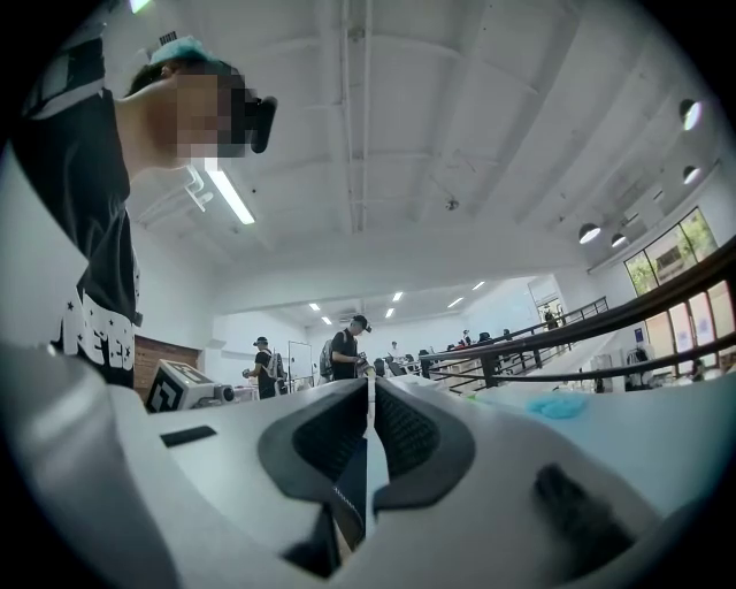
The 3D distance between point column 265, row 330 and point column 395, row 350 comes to 4.01 m.
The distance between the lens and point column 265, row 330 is 4.57 m.
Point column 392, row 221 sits 3.59 m from the camera.
